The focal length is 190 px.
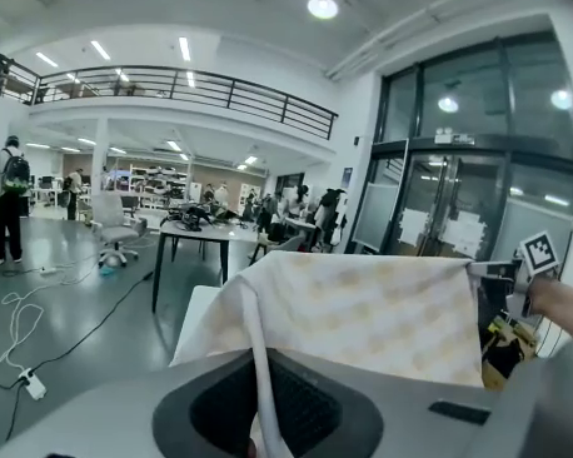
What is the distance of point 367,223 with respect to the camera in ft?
12.652

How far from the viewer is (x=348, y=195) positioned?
397.9 cm

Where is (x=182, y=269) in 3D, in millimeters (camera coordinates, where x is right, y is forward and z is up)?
(-1358, 2184, -508)

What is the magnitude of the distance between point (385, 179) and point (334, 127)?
2065 mm

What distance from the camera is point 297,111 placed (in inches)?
171.92

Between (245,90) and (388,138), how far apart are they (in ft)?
10.444

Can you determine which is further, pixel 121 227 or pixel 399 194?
pixel 399 194

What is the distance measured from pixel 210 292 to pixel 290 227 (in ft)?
11.309

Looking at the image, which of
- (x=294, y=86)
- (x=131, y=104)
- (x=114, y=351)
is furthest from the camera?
(x=294, y=86)

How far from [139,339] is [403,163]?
425.0cm

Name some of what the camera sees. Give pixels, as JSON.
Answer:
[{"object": "fabric", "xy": [259, 367]}]

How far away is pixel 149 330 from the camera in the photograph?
3.534 ft

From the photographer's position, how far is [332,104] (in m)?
4.590

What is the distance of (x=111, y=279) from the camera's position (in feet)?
4.834

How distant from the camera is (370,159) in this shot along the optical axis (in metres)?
3.930

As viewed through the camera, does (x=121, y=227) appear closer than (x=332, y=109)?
Yes

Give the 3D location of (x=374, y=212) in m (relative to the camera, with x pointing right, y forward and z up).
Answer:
(1.762, 3.727, 0.364)

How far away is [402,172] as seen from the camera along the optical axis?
3094 mm
